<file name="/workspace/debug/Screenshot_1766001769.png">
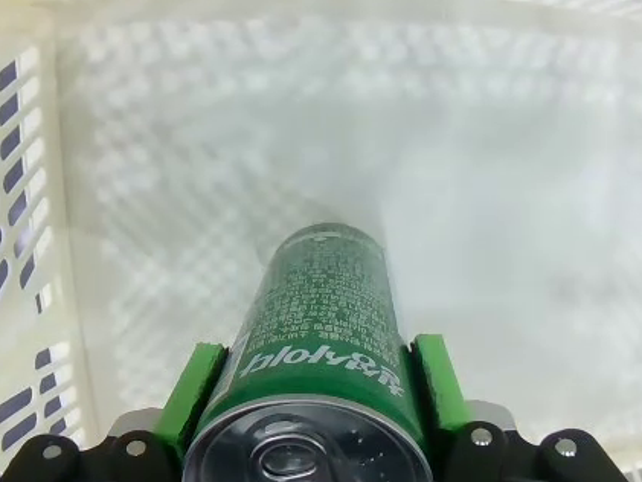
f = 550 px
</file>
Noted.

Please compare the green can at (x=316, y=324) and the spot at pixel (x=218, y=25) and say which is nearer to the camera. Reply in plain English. The green can at (x=316, y=324), it seems.
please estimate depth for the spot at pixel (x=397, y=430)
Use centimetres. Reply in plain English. The camera is 9.8 centimetres from the spot at pixel (x=397, y=430).
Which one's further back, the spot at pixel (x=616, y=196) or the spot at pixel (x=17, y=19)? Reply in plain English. It would be the spot at pixel (x=616, y=196).
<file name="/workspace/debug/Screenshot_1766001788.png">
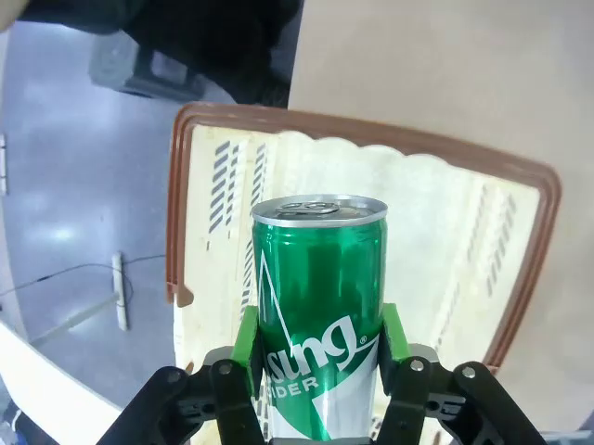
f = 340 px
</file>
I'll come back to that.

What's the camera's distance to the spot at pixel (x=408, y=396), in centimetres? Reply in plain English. Looks like 8.4 centimetres.
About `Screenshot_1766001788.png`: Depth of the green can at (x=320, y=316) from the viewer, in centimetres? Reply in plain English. Somewhere near 11.1 centimetres.
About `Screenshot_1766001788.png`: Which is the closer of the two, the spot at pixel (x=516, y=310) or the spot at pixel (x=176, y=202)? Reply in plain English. The spot at pixel (x=516, y=310).
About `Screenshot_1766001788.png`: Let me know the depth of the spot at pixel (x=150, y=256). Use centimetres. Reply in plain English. Around 149.2 centimetres.
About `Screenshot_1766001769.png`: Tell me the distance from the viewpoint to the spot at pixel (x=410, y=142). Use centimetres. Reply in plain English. About 21.6 centimetres.
